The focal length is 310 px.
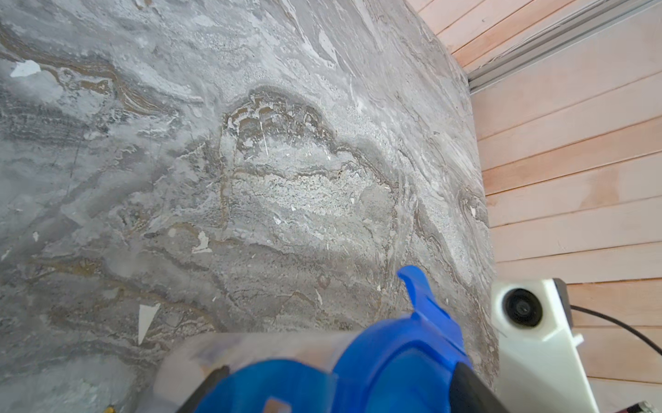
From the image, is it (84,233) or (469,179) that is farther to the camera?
(469,179)

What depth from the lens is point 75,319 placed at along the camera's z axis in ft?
0.483

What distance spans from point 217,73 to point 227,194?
0.276 feet

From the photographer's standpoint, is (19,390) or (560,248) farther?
(560,248)

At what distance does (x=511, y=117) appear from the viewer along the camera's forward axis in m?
0.652

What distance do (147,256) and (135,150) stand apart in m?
0.057

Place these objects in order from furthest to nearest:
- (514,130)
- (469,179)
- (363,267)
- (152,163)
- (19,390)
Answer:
(514,130)
(469,179)
(363,267)
(152,163)
(19,390)

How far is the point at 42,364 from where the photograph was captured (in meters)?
0.137

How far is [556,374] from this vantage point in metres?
0.160

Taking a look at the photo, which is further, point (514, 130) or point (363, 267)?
point (514, 130)

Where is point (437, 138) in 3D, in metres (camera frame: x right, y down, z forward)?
(0.161, -0.095, 0.461)

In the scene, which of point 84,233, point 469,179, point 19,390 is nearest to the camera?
point 19,390

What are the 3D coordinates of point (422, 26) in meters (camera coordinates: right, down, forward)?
(0.151, -0.279, 0.506)

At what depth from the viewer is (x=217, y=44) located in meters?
0.229

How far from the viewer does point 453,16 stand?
57.5 cm

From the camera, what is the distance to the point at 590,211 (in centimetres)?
53.2

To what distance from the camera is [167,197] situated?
0.607ft

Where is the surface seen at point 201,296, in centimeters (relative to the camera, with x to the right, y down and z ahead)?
(-7.7, 5.0, 18.7)

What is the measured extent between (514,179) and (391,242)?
17.34 inches

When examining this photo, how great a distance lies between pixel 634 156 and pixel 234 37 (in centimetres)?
63.5

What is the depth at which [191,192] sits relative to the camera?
19.5 centimetres

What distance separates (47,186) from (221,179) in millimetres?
86
